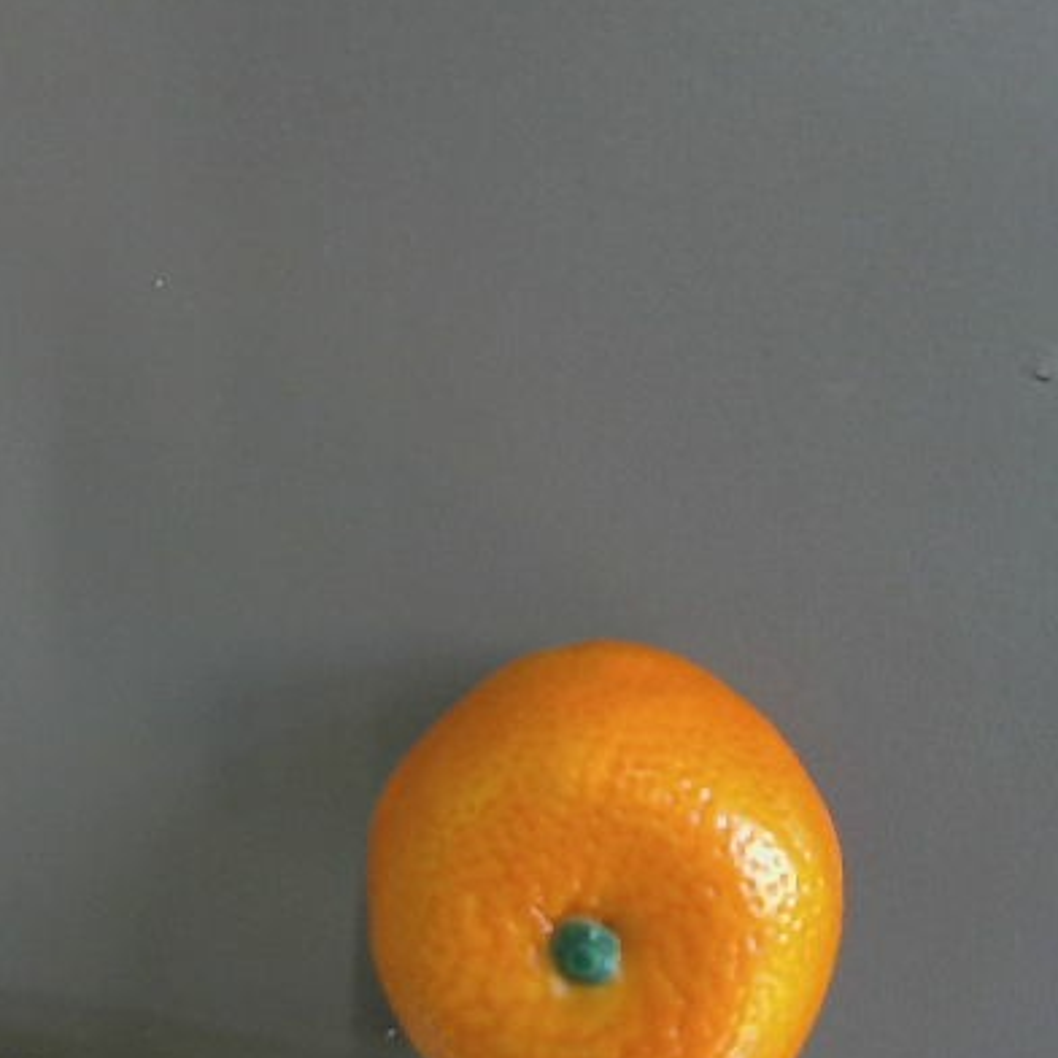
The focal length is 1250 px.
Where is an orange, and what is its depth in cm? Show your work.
Position in the image: (605, 870)
Edge pixels: (368, 896), (840, 896)
Size in pixels = 840 - 368 = 472 px
Physical size: about 6.8 cm
Distance from the camera = focal length * physical size / size in pixels = 1250 * 6.8 / 472 = 18.0 cm
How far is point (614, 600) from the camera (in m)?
0.22
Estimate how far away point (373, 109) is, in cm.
22.6
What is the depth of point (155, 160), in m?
0.23
